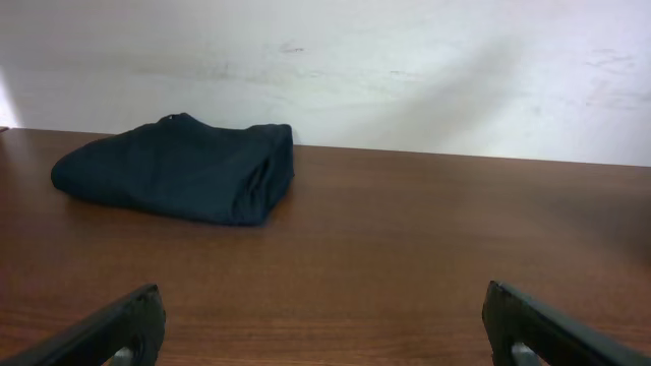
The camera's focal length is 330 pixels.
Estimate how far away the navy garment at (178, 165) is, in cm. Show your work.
Physical span ≈ 28.3 cm
Endpoints: (69, 154), (291, 178)
Apparent span = √((291 - 69)² + (178 - 154)²) = 223 px
Depth = focal length · physical span / apparent span = 330 · 28.3 / 223 = 41.9 cm
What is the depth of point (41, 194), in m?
0.428
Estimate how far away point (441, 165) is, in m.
0.590
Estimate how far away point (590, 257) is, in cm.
39.1
